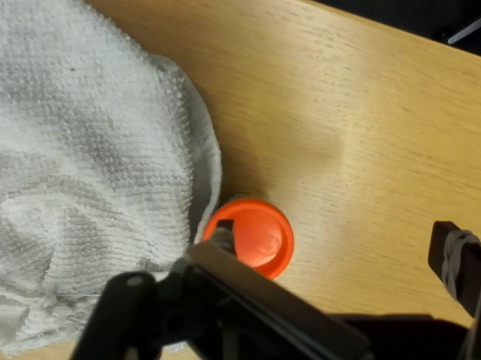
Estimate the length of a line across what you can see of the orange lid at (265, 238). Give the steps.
Physical size: about 4.8 cm
Edge pixels: (216, 211), (292, 254)
Apparent size = sqrt((292 - 216)^2 + (254 - 211)^2) = 87 px
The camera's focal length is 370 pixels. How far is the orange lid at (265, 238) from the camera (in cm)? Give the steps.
Distance from the camera = focal length * physical size / apparent size = 370 * 4.8 / 87 = 20.4 cm
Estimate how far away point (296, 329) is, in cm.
8.0
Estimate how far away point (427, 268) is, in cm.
27.9
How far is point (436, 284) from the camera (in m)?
0.283
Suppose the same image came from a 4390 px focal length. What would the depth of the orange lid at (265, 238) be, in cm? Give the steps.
Distance from the camera = focal length * physical size / apparent size = 4390 * 4.8 / 87 = 242.2 cm
